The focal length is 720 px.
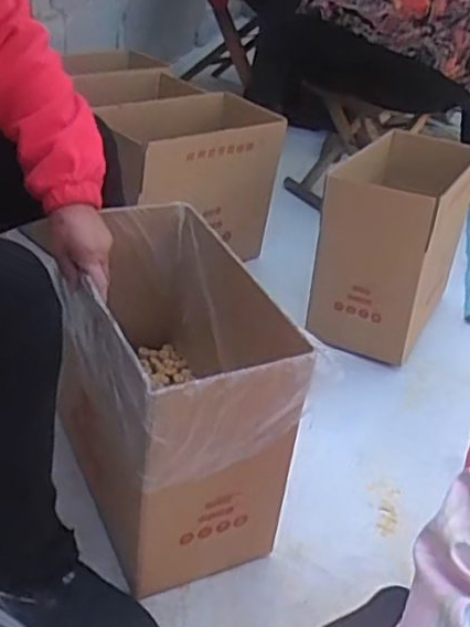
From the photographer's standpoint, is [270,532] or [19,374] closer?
[19,374]

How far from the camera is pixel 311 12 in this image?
1702 mm

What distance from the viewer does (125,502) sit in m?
0.82

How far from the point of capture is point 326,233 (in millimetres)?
1275

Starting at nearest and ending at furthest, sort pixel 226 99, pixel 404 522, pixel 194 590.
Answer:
pixel 194 590 → pixel 404 522 → pixel 226 99

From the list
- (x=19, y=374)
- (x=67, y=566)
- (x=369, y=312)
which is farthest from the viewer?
(x=369, y=312)

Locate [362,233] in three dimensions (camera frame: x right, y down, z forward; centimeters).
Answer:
(21.8, -13.8, 123.9)

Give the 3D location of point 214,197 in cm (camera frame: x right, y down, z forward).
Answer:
(-4.1, -23.4, 143.5)

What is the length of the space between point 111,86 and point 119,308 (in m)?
0.81

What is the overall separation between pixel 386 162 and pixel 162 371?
607 mm

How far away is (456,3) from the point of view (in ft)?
5.33

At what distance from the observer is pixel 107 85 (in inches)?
66.66

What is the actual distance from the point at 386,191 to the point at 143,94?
0.80m

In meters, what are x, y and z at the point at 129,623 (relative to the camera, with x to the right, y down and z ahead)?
(-0.115, 0.335, 0.794)

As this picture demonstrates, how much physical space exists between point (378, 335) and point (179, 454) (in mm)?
667

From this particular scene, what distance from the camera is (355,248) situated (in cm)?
125.6

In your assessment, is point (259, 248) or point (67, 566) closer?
point (67, 566)

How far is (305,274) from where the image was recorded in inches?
66.21

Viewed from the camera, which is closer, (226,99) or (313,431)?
(313,431)

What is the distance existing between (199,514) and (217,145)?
0.77 m

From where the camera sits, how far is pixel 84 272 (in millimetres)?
828

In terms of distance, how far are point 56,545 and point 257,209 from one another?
91.9cm

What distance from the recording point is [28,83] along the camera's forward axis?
0.84 meters
